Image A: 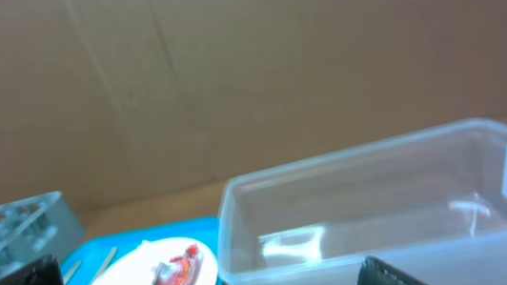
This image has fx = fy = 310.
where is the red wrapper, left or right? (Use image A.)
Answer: Left.
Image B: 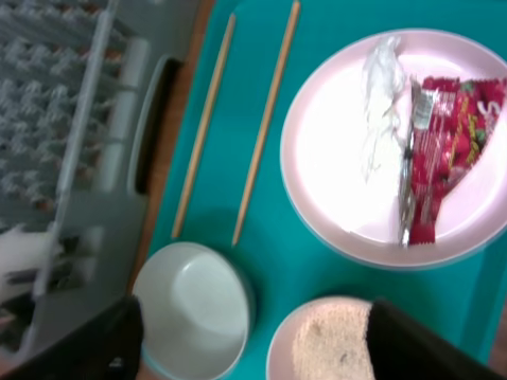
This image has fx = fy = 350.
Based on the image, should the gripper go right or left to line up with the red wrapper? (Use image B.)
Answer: Right.
